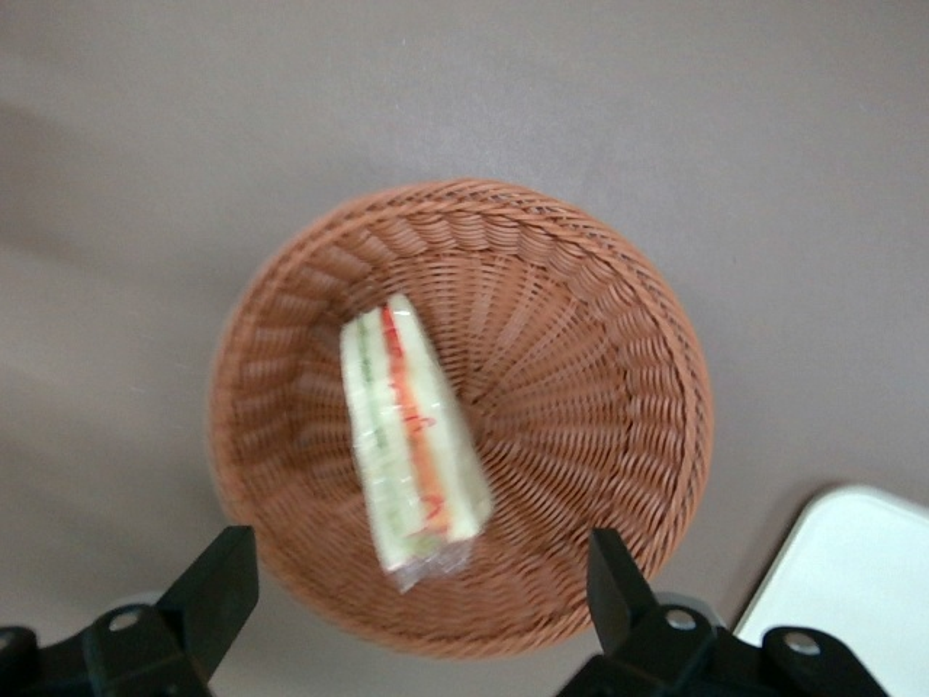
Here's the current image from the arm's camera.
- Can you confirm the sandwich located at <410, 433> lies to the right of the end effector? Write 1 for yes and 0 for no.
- 0
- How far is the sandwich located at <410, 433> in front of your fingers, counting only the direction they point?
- approx. 0.122m
